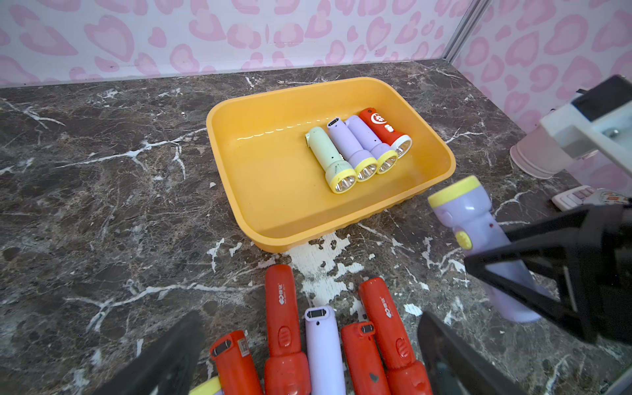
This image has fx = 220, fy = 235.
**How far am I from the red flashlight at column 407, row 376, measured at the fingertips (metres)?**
0.203 m.

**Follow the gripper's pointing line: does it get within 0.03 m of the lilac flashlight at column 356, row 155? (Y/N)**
N.

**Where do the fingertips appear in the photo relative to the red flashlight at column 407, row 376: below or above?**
Above.

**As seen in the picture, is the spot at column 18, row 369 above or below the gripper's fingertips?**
Below.

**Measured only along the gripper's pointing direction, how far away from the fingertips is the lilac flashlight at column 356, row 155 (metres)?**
0.294 m.

